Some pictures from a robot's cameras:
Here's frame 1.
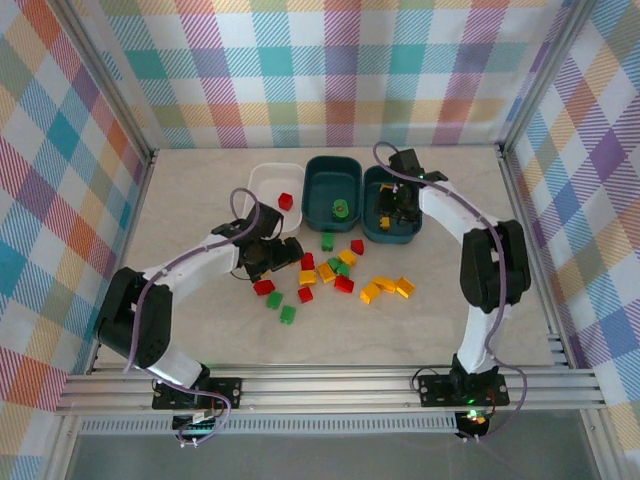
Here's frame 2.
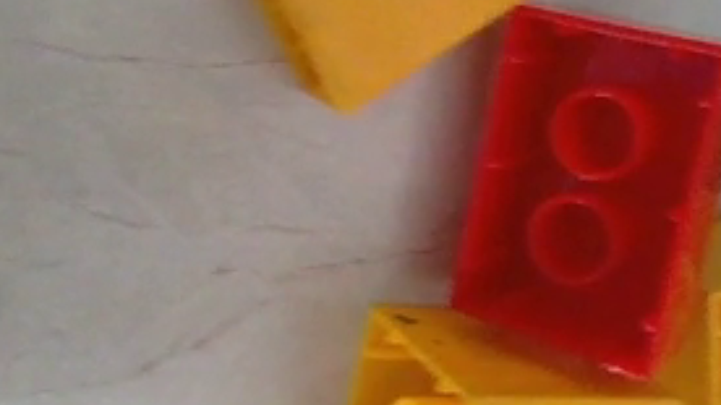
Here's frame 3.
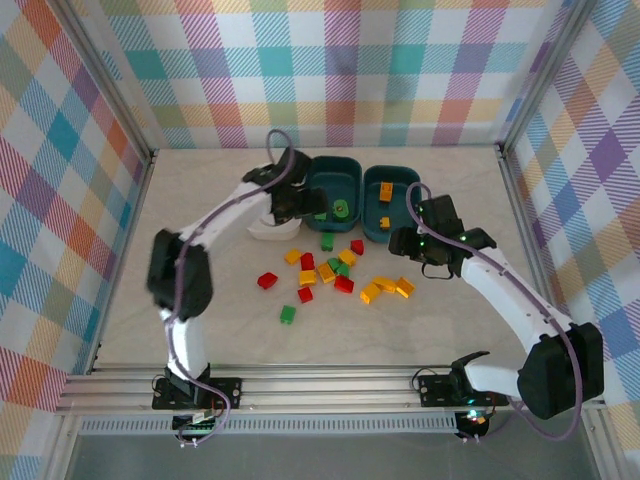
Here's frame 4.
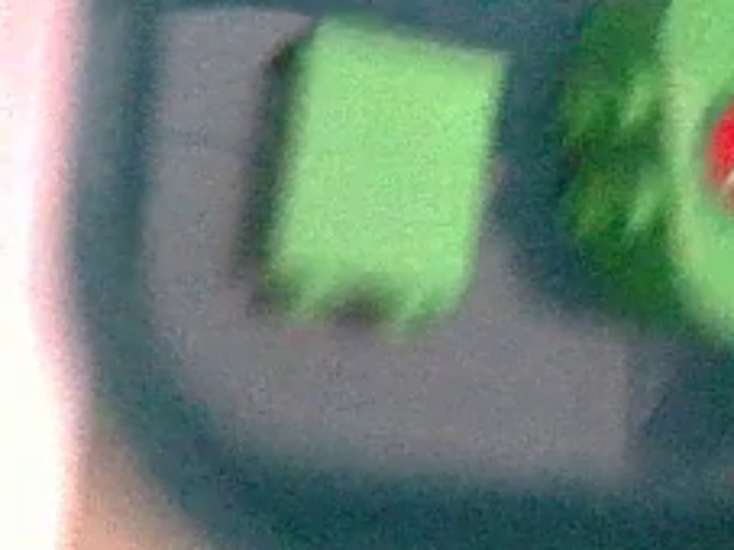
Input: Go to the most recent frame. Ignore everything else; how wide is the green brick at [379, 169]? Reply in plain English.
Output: 3.5 centimetres wide.
